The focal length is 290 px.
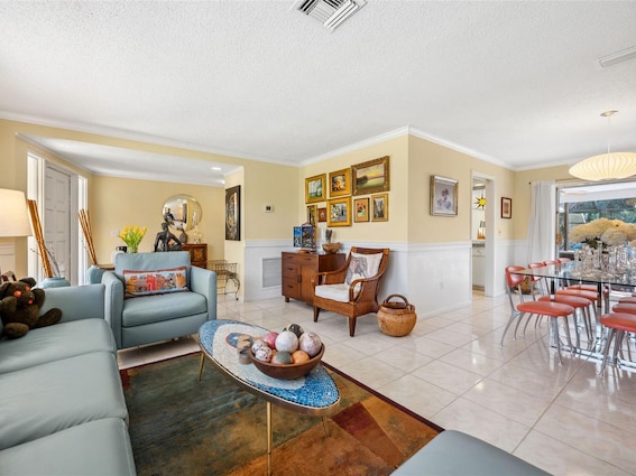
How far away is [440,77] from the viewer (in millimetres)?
2418

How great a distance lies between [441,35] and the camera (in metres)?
1.89

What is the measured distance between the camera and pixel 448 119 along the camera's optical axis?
10.9 feet

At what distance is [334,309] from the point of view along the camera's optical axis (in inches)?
136

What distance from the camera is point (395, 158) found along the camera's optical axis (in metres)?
3.77

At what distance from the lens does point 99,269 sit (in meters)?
3.20

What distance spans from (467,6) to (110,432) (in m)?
2.58

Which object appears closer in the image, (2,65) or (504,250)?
(2,65)

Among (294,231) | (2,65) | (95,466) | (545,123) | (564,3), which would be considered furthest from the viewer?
(294,231)

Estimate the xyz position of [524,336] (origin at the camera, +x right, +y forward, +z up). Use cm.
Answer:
(222, 318, -106)

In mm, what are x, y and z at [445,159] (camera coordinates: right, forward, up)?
(1788, 4127, 1098)

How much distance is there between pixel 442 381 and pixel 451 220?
2585mm

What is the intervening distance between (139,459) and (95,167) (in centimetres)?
532

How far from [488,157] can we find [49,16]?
5424 mm

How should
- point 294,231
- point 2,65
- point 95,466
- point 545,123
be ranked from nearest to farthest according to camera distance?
point 95,466 < point 2,65 < point 545,123 < point 294,231

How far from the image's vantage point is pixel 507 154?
4752 millimetres

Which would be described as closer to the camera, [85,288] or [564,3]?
[564,3]

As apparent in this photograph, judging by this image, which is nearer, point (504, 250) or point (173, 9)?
point (173, 9)

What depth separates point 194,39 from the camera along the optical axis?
6.32 ft

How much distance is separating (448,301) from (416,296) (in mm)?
740

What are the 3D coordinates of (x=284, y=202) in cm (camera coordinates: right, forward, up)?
(-60, 520, 64)

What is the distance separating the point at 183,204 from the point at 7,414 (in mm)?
5963

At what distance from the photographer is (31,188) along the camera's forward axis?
3669mm
